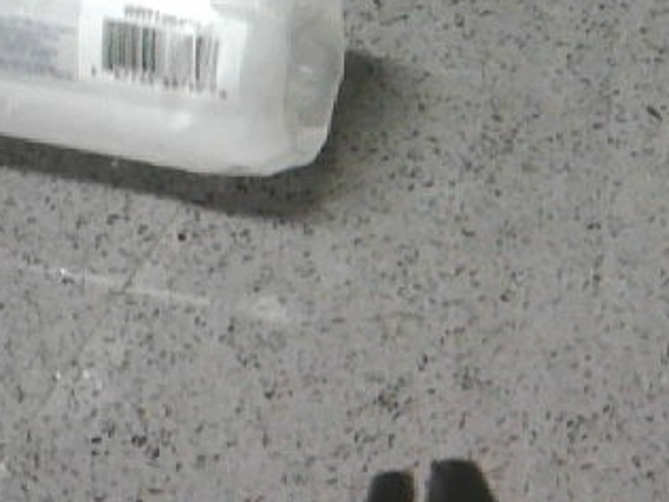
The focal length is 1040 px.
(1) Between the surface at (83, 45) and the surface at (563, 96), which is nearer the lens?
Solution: I'd say the surface at (83, 45).
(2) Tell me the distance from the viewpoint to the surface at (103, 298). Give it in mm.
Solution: About 296 millimeters from the camera.
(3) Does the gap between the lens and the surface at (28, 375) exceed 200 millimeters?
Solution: yes
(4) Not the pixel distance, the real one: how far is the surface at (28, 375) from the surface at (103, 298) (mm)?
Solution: 28 millimeters or so.
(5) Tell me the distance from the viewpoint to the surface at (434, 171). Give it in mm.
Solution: Depth: 316 millimeters.
